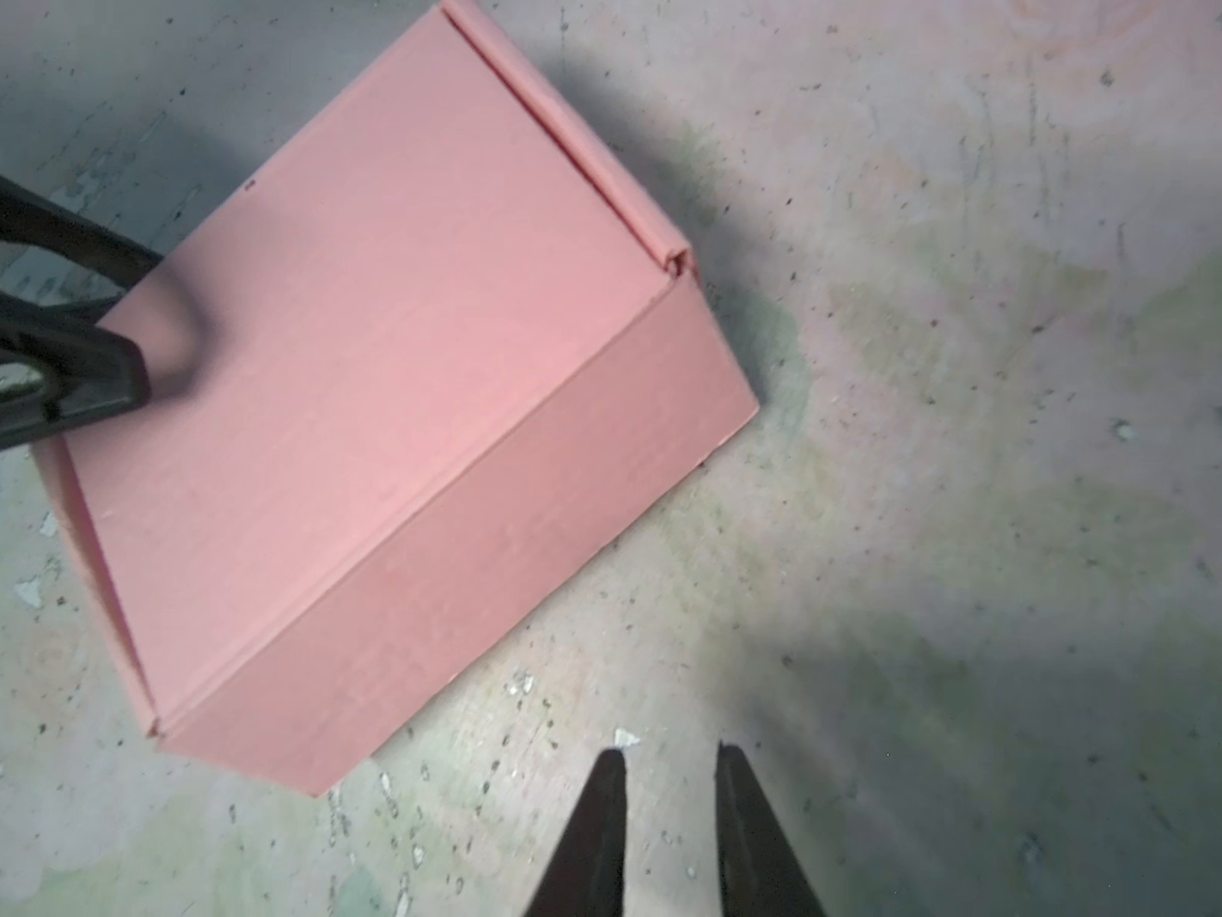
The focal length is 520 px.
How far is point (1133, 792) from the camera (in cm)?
10.8
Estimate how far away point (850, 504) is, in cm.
13.0
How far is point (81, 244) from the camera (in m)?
0.135
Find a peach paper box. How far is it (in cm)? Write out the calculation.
Position in the image: (470, 377)
Edge pixels: (107, 639), (631, 178)
Size in the image = √((631 - 107)² + (639 - 178)²) = 698 px
Real size ≈ 14.6 cm
Distance = focal length · real size / size in the image = 520 · 14.6 / 698 = 10.9 cm
